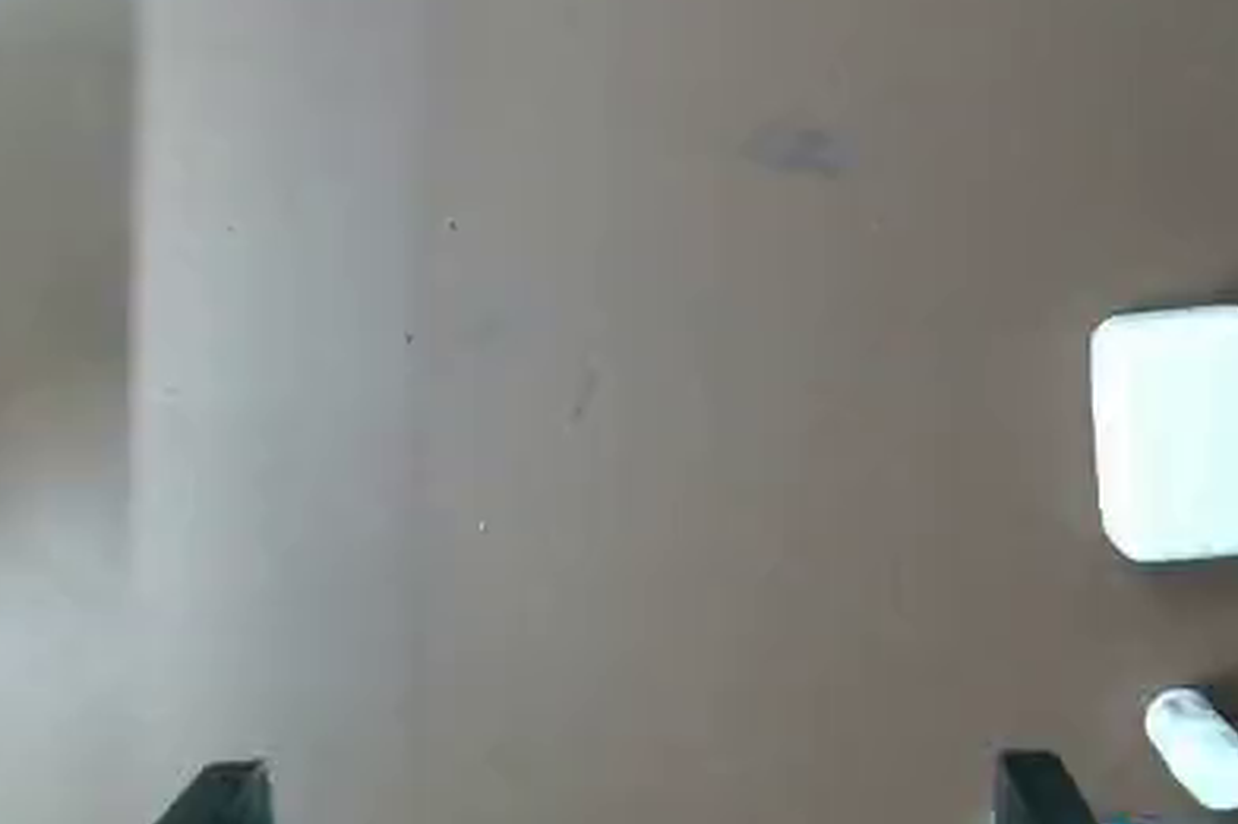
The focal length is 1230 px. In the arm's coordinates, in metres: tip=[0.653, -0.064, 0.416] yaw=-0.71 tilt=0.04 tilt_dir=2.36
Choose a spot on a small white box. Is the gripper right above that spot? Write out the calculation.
Small white box: at (1195, 424)
Spot straight below the gripper: (730, 355)
Gap right in the image ≈ 0.199 m
Gap up in the image ≈ -0.027 m
Image right, in the arm's axes = (cos(yaw), sin(yaw)) = (cos(-0.71), sin(-0.71)) = (0.758, -0.652)
Image up, in the arm's axes = (-sin(yaw), cos(yaw)) = (0.652, 0.758)
Move = gap right × image right + gap up × image up = 0.199 × (0.758, -0.652) + (-0.027) × (0.652, 0.758) = (0.133, -0.150) m
New position = tip + move = (0.653, -0.064) + (0.133, -0.150) = (0.786, -0.214) m
Length of the move = √(0.133² + (-0.150)²) = 0.200 m
Lined up (within 0.02 m)? 0.200 ≥ 0.02, so no
